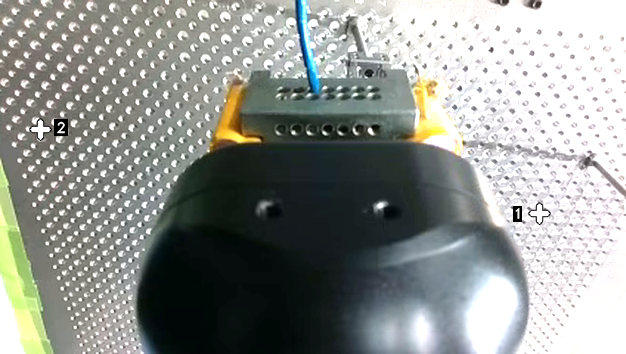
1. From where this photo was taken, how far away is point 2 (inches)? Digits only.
18.5
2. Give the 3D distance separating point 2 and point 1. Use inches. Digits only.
22.5
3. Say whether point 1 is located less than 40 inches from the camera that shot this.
yes
